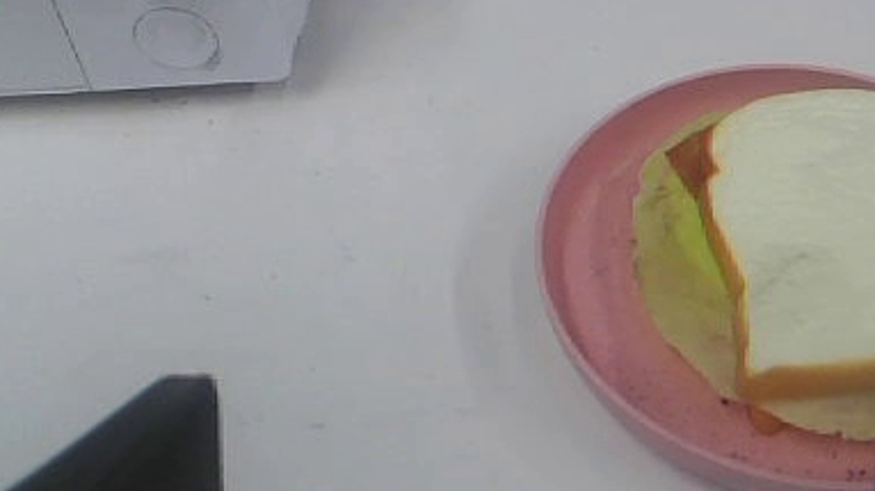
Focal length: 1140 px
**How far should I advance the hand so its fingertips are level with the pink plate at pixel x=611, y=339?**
28.9 cm.

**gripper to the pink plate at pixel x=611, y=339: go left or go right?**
Right.

